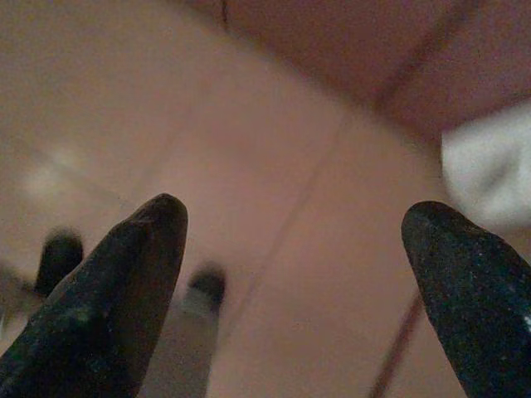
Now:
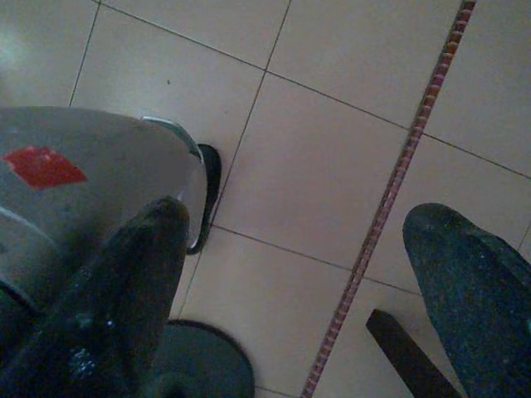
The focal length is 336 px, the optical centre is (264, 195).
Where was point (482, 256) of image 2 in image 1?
on the gripper
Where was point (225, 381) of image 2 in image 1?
out of view
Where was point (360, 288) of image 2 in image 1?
out of view
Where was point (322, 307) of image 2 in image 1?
out of view
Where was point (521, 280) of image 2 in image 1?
on the gripper
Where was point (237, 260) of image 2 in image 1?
out of view
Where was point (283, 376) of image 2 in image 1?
out of view
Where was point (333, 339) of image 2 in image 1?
out of view
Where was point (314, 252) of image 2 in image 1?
out of view
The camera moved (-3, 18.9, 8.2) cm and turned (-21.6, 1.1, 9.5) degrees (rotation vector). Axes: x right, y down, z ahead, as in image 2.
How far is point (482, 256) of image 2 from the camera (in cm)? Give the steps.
In image 1: it moves with the camera, so can't triangulate
Depth ≈ 6.9 cm
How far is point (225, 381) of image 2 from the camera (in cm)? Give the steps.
In image 1: out of view, so can't triangulate
Depth ≈ 66.3 cm
